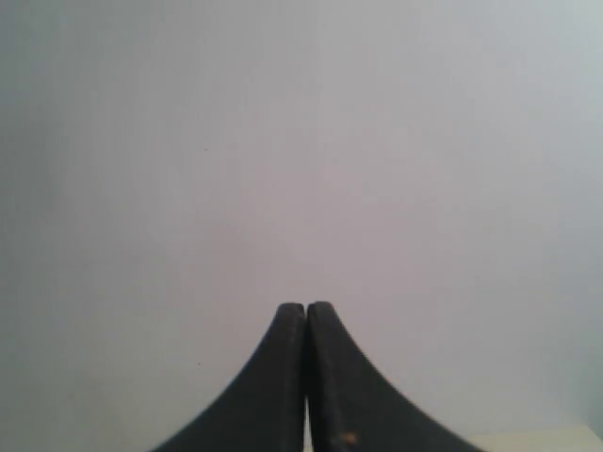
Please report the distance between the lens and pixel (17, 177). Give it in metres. The camera is 0.725 metres from pixel (17, 177).
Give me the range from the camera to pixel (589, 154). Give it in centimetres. About 68.2 centimetres from the camera.
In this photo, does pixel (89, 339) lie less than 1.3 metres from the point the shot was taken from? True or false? true
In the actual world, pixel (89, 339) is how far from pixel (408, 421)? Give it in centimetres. Looks like 82.9 centimetres.
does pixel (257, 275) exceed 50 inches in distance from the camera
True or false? false
